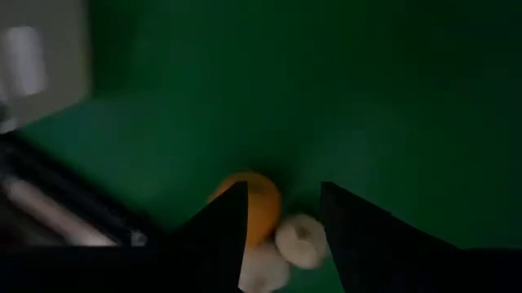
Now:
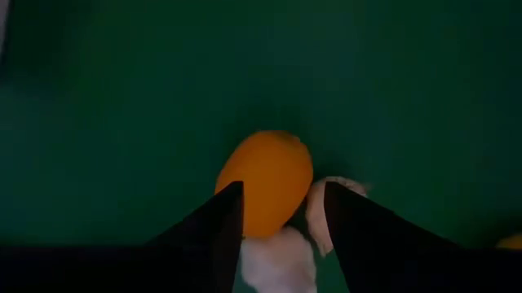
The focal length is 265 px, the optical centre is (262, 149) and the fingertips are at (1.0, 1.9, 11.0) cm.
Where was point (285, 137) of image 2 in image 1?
[254, 188]
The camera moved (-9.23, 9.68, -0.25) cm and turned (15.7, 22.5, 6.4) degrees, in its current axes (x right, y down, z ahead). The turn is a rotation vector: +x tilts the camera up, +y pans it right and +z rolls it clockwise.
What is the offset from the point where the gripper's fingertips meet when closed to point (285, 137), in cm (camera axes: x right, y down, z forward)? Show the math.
Match in image 1: (254, 188)
Lens distortion: small
With the camera's turn undone = (254, 188) rotated by (-15.7, -22.5, -6.4) degrees = (146, 284)
Disparity in y = 284 - 137 = 147 px
Pixels from centre = 284 - 149 = 135 px
Depth = (focal length * move down - pixels from centre * move ahead) / disparity = (265 * 9.68 - 135 * (-0.25)) / 147 = (2565.2 - (-33.75)) / 147 = 2598.95 / 147 = 17.7 cm
Right of the camera = (x - centre x) * depth / focal length = (285 - 262) * 17.7 / 265 = 1.5 cm
Down from the camera = (y - centre y) * depth / focal length = (137 - 149) * 17.7 / 265 = -0.8 cm
From the fingertips = (right, down, depth) - fingertips = (1.5, -0.8, 17.7) - (1.0, 1.9, 11.0) = (0.5, -2.7, 6.7) cm
Is that point where the fingertips would close? no
